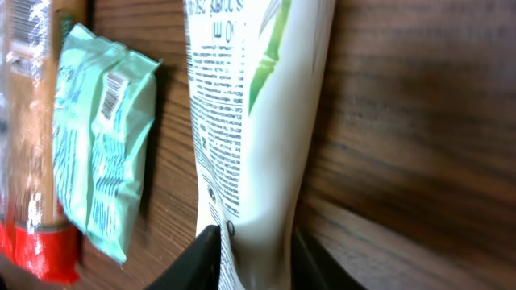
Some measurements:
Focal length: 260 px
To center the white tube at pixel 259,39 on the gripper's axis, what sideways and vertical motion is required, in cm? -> right 0.1, up 6.7
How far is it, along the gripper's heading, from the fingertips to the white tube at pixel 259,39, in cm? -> 1.1
